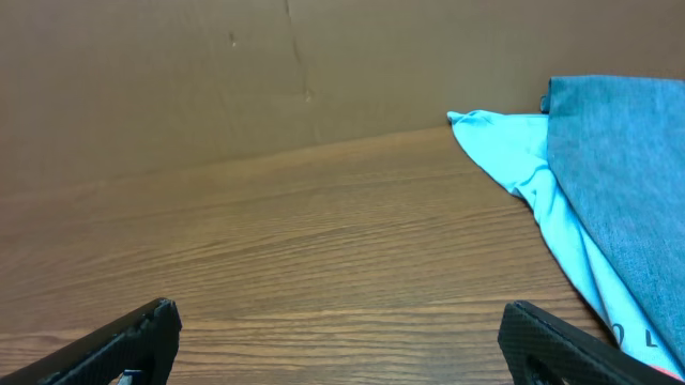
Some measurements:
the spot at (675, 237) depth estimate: 10.4 in
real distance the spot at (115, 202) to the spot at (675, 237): 28.9 in
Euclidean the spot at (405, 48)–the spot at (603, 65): 12.6 in
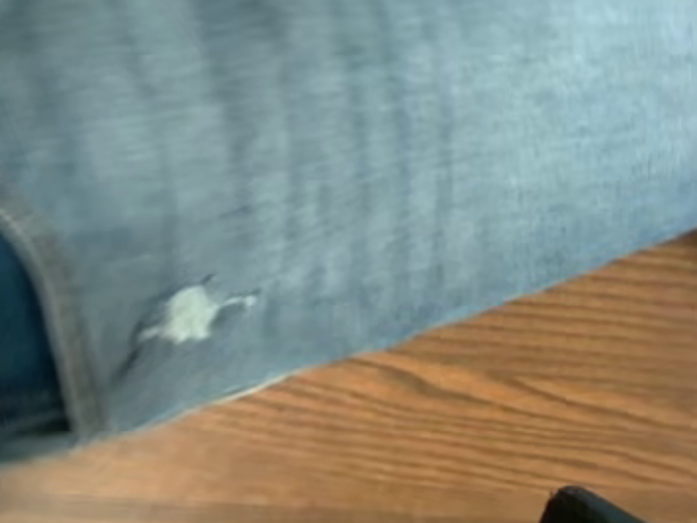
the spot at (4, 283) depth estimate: 7.8 in
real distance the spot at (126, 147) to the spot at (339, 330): 4.5 in
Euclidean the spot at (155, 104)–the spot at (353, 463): 6.8 in
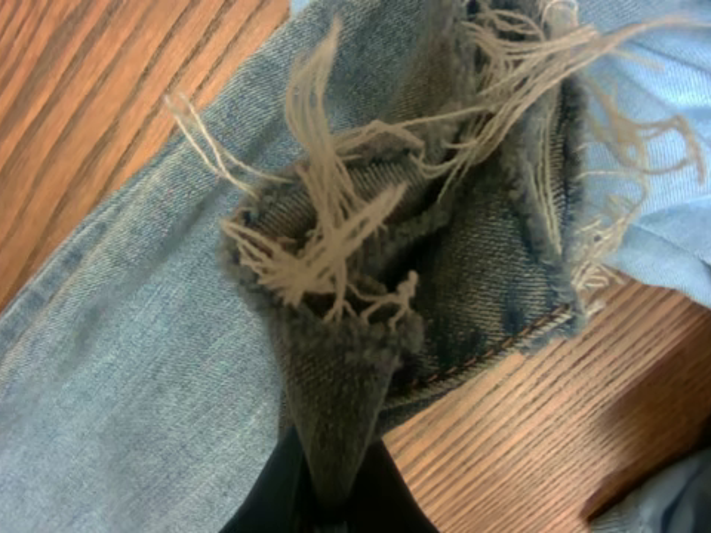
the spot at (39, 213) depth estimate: 6.7 in
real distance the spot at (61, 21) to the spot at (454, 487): 8.9 in
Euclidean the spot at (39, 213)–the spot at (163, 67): 2.9 in
